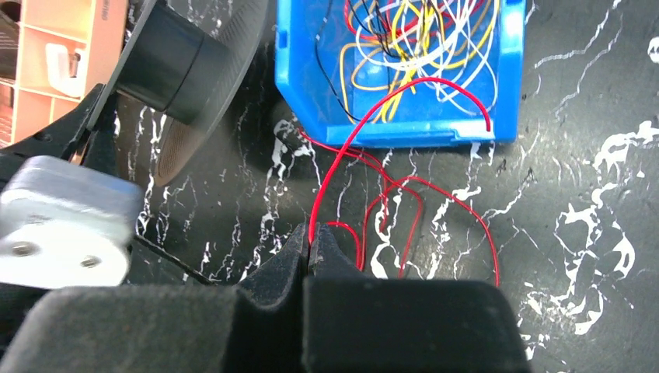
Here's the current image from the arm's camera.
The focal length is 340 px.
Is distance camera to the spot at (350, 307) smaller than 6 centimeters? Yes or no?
Yes
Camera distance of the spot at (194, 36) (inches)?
Around 10.6 inches.
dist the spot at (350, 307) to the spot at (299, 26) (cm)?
Roughly 24.4 centimeters.
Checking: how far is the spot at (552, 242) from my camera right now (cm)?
Looks like 25.7 centimeters.
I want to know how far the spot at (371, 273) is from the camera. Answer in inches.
Close to 12.8 inches.
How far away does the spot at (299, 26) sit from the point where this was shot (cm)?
Somewhere near 23.9 centimeters.
